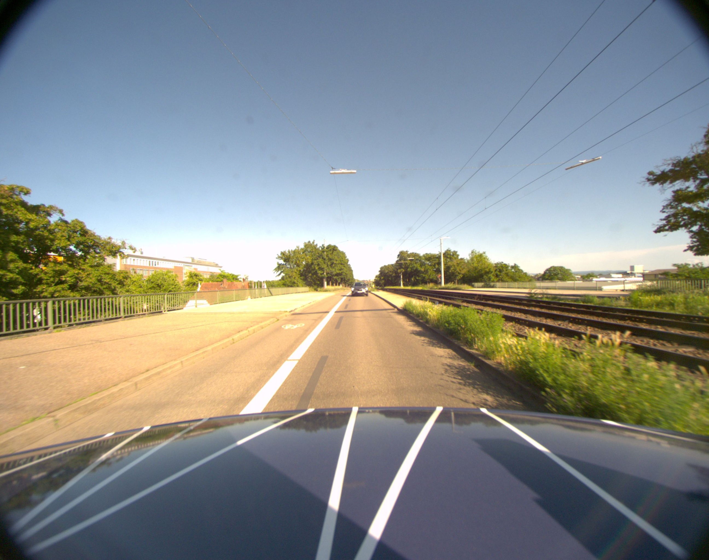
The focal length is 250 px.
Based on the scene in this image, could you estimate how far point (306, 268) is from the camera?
5807 cm

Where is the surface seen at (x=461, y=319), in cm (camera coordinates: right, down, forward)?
(266, 92, 625)

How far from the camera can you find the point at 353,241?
40532 mm

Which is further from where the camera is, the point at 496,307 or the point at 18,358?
the point at 496,307

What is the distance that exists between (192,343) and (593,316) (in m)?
12.0

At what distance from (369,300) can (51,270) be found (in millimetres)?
17043

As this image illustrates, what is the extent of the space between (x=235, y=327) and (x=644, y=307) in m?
15.0

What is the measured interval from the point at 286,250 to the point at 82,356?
5030 centimetres

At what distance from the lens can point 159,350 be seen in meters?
6.03

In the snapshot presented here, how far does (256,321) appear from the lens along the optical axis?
33.3 feet

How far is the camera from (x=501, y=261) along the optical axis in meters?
50.2

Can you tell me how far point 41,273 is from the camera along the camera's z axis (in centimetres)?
1081

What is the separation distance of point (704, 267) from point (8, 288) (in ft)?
306

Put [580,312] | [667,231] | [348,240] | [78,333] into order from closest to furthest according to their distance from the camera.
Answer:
[78,333] → [580,312] → [667,231] → [348,240]

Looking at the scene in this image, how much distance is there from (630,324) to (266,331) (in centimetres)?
1104

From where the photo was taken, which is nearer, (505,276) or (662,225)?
(662,225)

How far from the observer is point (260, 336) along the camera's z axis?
8224mm

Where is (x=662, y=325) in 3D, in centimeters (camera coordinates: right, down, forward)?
(857, 121, 697)

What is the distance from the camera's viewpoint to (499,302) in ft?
43.1

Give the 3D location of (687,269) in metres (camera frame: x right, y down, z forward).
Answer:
(69.05, -2.78, 51.87)

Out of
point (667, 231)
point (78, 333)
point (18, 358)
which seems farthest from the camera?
point (667, 231)

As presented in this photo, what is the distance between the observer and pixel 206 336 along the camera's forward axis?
760 centimetres

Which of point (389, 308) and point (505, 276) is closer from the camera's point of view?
point (389, 308)
